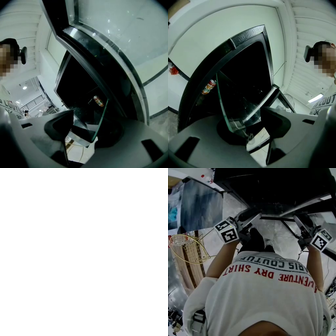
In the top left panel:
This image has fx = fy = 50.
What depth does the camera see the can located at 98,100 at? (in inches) 15.6 inches
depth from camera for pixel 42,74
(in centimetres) 149.8 centimetres
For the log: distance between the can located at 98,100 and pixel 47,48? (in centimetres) 176.6 centimetres
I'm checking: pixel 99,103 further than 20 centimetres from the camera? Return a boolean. true
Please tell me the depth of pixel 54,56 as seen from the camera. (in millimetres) 1029 millimetres
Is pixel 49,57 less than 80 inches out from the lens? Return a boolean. true
